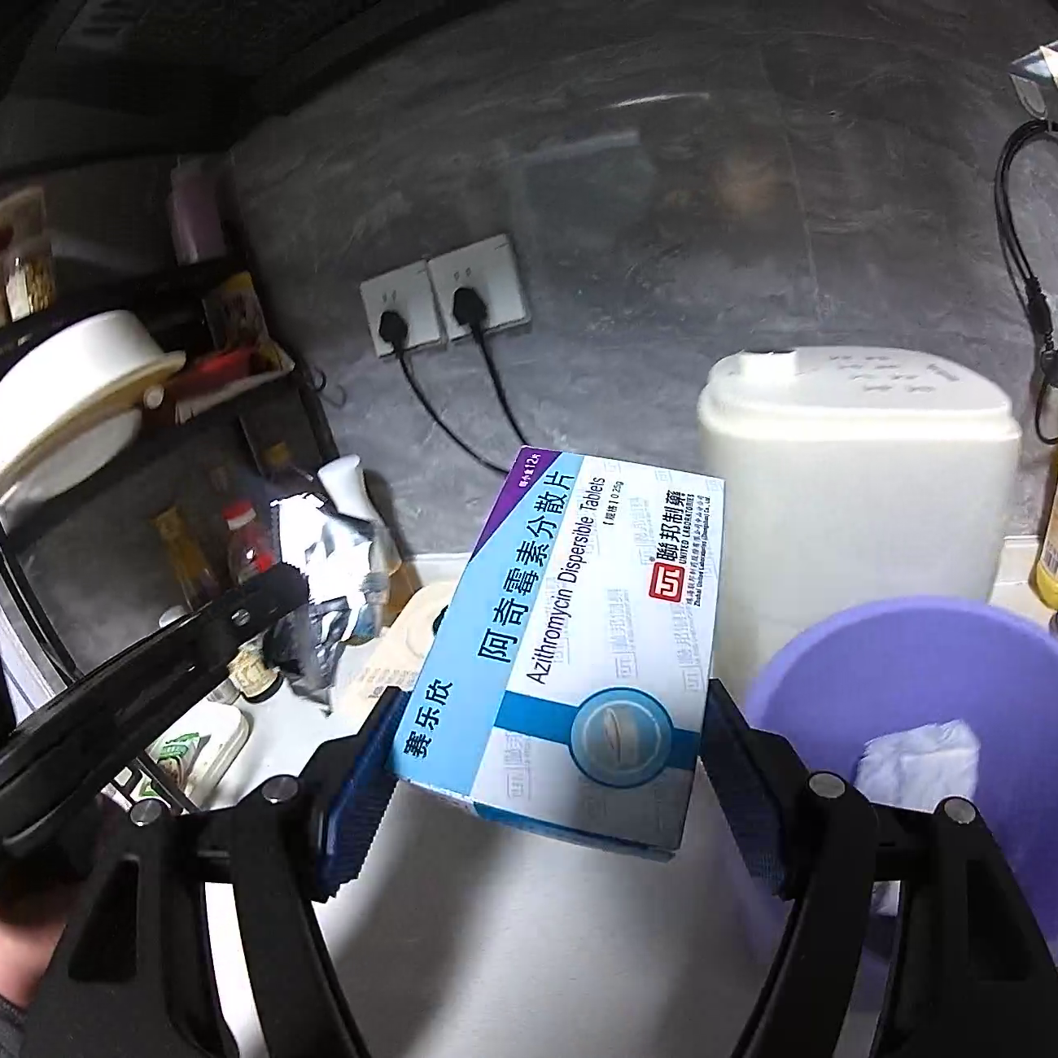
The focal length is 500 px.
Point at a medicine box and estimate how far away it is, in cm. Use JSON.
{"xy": [574, 643], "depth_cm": 11.4}
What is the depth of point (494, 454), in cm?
52.0
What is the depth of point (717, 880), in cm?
25.8
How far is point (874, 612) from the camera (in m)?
0.205
